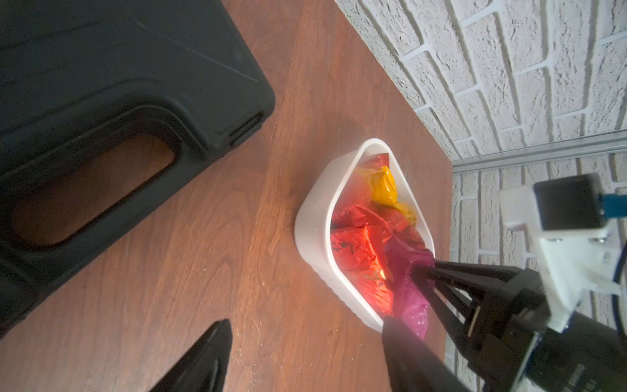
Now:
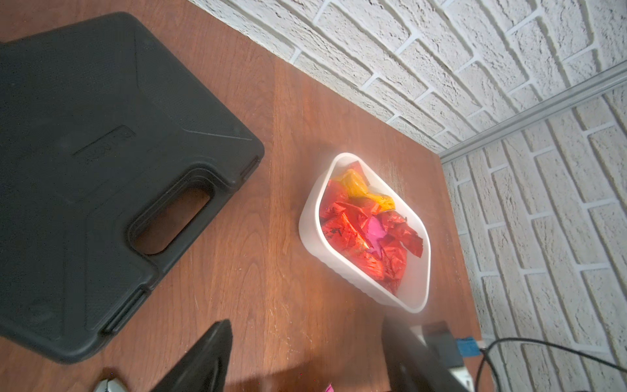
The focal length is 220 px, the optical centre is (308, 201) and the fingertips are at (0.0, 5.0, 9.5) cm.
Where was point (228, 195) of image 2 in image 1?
[204, 163]
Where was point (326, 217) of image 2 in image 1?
[337, 223]
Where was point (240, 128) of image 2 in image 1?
[243, 56]
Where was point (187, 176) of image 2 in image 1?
[133, 114]
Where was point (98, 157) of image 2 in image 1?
out of view
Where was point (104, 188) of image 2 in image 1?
out of view
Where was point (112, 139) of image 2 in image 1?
out of view
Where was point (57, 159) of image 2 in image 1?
out of view
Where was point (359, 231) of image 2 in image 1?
[378, 254]
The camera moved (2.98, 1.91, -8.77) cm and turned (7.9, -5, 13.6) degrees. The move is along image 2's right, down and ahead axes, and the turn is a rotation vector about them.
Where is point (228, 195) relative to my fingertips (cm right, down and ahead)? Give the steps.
Same point in image 1: (204, 163)
Lens distortion: small, but non-square pixels can throw off triangulation
Depth by eye ≈ 24.2 cm
Right of the camera = (x − centre x) × depth / focal length = (228 − 308) × 24.2 / 220 = -8.8 cm
Down from the camera = (y − centre y) × depth / focal length = (195 − 201) × 24.2 / 220 = -0.7 cm
From the fingertips = (right, down, depth) − fingertips = (-8.8, -0.7, 24.2) − (0.0, 5.0, 9.5) = (-8.8, -5.7, 14.7) cm
Would closing now pinch that exact spot? no
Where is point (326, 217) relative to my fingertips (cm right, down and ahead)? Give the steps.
Same point in image 1: (337, 223)
Lens distortion: small
Corrected for the turn = (337, 223) rotated by (-7.9, 5, -13.6) degrees = (366, 244)
Shift in x = 366 − 326 = 40 px
Pixels from centre = 366 − 308 = 58 px
Depth = (focal length × move right − pixels from centre × move ahead) / shift = (220 × 2.98 − 58 × (-8.77)) / 40 = (655.6 − (-508.66)) / 40 = 1164.26 / 40 = 29.1 cm
Right of the camera ≈ 2.3 cm
Down from the camera ≈ 1.9 cm
From the fingertips = (right, down, depth) − fingertips = (2.3, 1.9, 29.1) − (0.0, 5.0, 9.5) = (2.3, -3.1, 19.6) cm
Would closing now pinch that exact spot? no
